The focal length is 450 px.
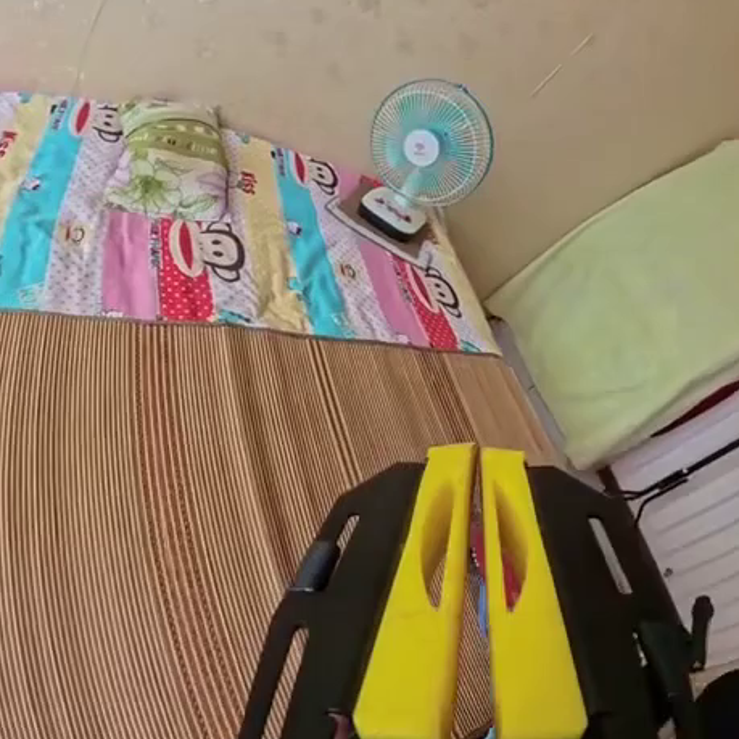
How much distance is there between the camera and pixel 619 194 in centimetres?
180.4

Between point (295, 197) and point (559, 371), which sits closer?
point (295, 197)

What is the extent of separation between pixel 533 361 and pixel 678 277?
30.50 inches

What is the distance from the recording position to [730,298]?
1469 mm

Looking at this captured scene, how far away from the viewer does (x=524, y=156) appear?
1.591m

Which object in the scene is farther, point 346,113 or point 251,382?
point 346,113

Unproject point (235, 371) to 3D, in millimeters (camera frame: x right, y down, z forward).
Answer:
(-236, -2, 805)

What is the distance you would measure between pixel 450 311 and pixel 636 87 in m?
1.174

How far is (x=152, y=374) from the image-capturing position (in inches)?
28.40

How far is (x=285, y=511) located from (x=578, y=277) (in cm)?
177.4

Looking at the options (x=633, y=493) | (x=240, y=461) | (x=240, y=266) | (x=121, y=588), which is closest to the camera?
(x=121, y=588)

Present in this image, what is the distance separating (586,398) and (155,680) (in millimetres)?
1897

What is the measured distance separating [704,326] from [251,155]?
5.778ft

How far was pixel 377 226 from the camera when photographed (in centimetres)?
137.3

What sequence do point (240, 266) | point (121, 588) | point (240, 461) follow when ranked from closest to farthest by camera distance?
point (121, 588)
point (240, 461)
point (240, 266)

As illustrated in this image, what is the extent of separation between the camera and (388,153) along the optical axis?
1273 mm

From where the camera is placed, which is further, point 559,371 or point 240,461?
point 559,371

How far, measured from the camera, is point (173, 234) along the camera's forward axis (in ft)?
3.109

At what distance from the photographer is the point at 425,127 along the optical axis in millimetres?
1167

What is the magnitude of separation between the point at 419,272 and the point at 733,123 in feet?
5.508

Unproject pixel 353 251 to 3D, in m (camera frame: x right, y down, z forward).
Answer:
(-0.051, -0.315, 1.234)

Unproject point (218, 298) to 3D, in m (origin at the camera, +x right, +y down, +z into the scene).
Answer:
(-0.300, -0.144, 0.898)

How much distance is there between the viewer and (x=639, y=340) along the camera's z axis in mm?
1712
